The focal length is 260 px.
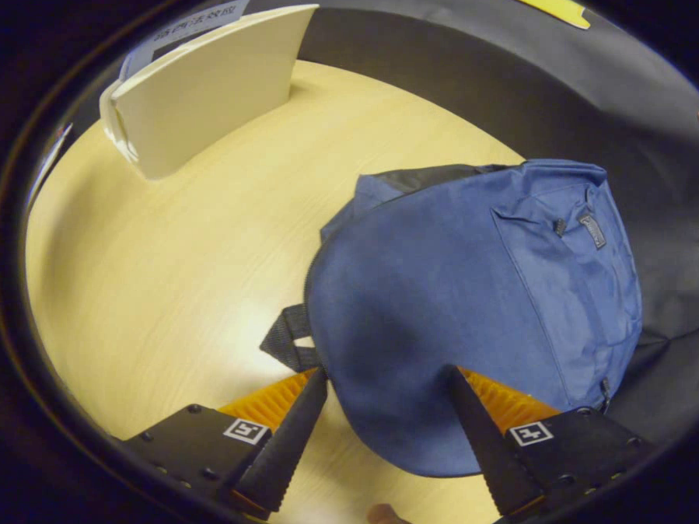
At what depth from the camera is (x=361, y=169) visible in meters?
0.229

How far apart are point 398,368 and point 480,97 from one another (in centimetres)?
41.5

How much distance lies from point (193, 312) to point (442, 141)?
337 mm

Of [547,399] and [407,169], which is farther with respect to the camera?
[407,169]

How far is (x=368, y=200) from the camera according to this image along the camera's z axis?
19.5 centimetres

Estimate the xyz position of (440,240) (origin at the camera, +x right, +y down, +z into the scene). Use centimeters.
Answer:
(6.4, -1.8, 17.2)

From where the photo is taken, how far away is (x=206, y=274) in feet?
0.548

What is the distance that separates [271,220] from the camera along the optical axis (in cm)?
19.2

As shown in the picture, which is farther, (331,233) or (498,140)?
(498,140)

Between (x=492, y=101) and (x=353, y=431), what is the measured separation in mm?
468

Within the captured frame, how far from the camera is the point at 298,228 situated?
19.3cm

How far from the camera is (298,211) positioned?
0.199 metres

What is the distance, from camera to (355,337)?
0.145m

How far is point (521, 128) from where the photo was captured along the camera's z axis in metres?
0.272

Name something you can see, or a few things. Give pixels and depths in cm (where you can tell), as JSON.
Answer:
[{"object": "black strap", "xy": [285, 340], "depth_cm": 15.2}, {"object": "schoolbag", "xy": [468, 305], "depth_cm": 15.5}, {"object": "bookshelf", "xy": [204, 96]}]

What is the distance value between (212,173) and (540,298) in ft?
1.016

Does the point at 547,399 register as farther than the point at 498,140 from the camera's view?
No

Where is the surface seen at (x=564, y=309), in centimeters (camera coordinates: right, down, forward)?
(17.5, 4.0, 15.1)
